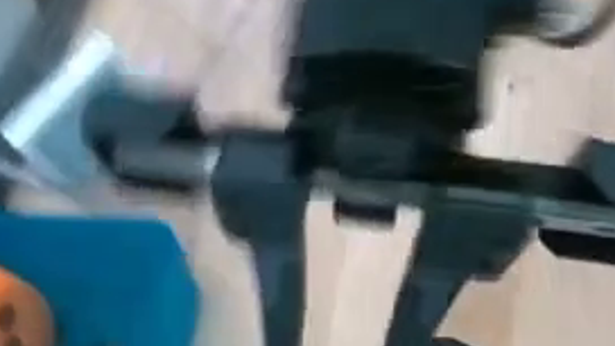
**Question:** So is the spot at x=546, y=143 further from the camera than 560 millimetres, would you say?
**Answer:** no

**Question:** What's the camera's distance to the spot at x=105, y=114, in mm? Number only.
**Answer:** 222

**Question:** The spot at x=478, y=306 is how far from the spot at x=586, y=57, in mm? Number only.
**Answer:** 170

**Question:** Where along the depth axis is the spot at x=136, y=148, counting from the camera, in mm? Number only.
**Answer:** 228

